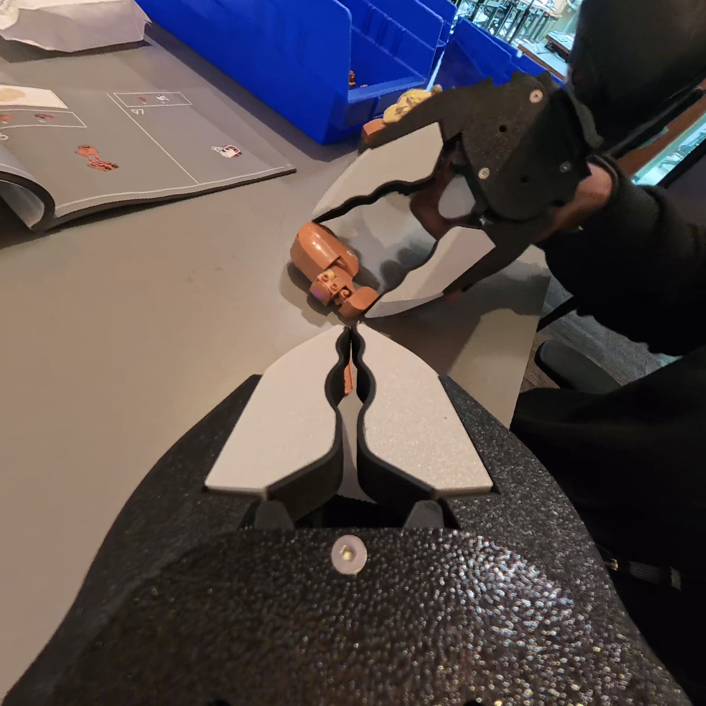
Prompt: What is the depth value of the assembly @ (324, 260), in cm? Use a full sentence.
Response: The estimated depth of the assembly @ (324, 260) from the camera is 19.4 cm.

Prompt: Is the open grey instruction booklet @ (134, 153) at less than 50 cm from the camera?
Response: Yes.

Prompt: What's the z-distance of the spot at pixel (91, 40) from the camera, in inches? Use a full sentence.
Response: The estimated depth of the spot at pixel (91, 40) from the camera is 9.9 in.

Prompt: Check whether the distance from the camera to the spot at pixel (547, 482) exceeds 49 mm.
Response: Yes.

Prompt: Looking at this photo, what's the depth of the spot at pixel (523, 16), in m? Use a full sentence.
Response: The range from the camera to the spot at pixel (523, 16) is 3.957 m.

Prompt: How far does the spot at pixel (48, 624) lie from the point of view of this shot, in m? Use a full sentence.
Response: The depth of the spot at pixel (48, 624) is 0.100 m.

